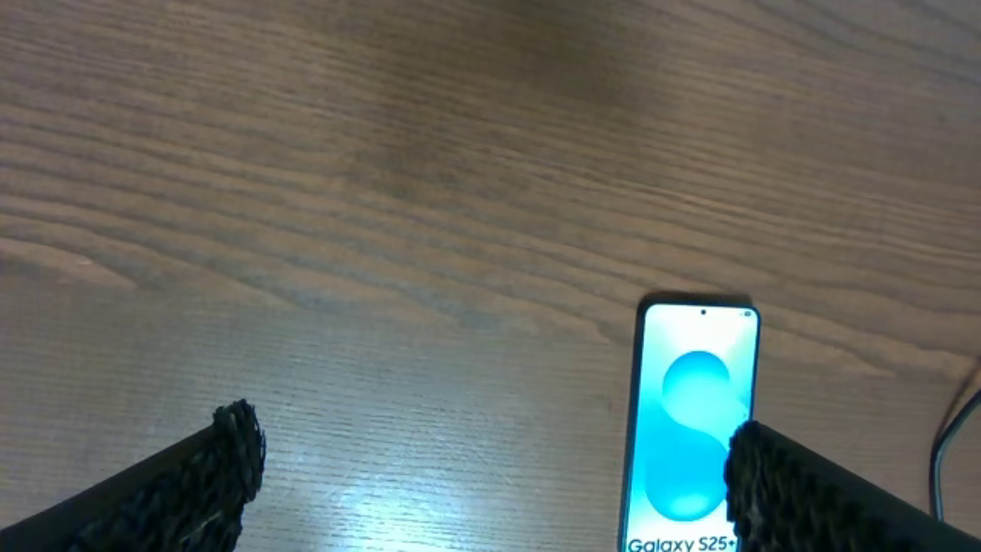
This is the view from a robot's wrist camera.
Horizontally, the phone at x=690, y=430 is offset from the gripper to the right.
